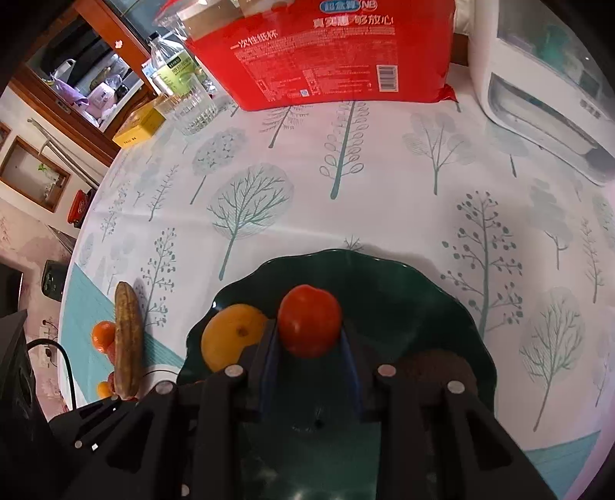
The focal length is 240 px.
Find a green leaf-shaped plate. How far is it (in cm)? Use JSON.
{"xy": [310, 447], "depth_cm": 13.7}
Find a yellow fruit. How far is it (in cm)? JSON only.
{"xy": [238, 327], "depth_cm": 13.4}
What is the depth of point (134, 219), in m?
0.29
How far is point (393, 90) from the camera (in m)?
0.20
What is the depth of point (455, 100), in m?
0.20
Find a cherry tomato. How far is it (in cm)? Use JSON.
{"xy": [308, 313], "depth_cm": 11.0}
